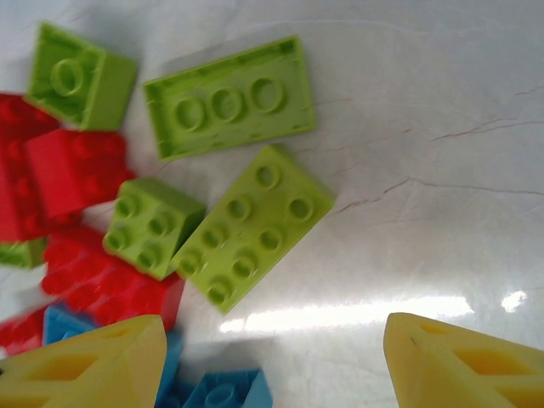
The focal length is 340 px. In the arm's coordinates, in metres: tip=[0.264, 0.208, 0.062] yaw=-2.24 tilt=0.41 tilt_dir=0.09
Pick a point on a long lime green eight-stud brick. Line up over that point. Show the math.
Long lime green eight-stud brick: at (255, 224)
Spot straight below the gripper: (307, 269)
Gap right in the image ~ -0.016 m
Gap up in the image ~ 0.023 m
Image right, in the arm's axes = (cos(yaw), sin(yaw)) = (cos(-2.24), sin(-2.24)) = (-0.620, -0.784)
Image up, in the arm's axes = (-sin(yaw), cos(yaw)) = (0.784, -0.620)
Move = gap right * image right + gap up * image up = -0.016 * (-0.620, -0.784) + 0.023 * (0.784, -0.620) = (0.028, -0.002) m
Goal = tip + move = (0.264, 0.208) + (0.028, -0.002) = (0.292, 0.206) m
Length of the move = sqrt(0.028**2 + (-0.002)**2) = 0.028 m
Already lined up (within 0.02 m)? 0.028 >= 0.02, so no
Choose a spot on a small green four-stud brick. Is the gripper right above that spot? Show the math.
Small green four-stud brick: at (153, 224)
Spot straight below the gripper: (307, 269)
Gap right in the image ~ -0.058 m
Gap up in the image ~ 0.022 m
Image right, in the arm's axes = (cos(yaw), sin(yaw)) = (cos(-2.24), sin(-2.24)) = (-0.620, -0.784)
Image up, in the arm's axes = (-sin(yaw), cos(yaw)) = (0.784, -0.620)
Move = gap right * image right + gap up * image up = -0.058 * (-0.620, -0.784) + 0.022 * (0.784, -0.620) = (0.053, 0.032) m
Goal = tip + move = (0.264, 0.208) + (0.053, 0.032) = (0.317, 0.240) m
Length of the move = sqrt(0.053**2 + 0.032**2) = 0.062 m
Lined up (within 0.02 m)? 0.062 >= 0.02, so no
